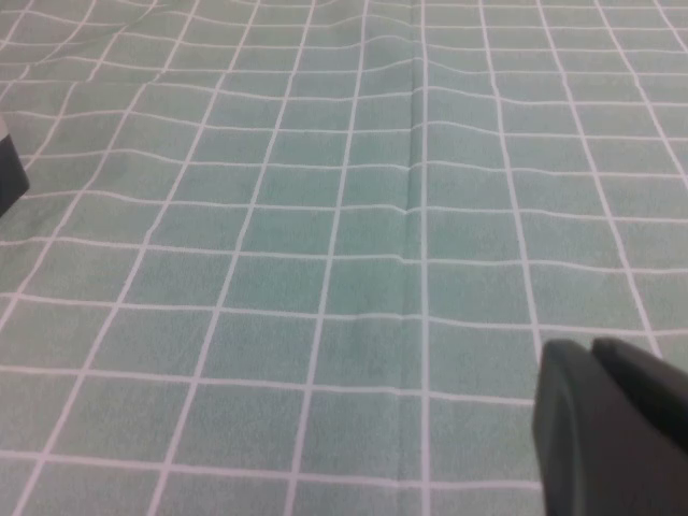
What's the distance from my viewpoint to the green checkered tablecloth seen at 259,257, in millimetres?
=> ~326mm
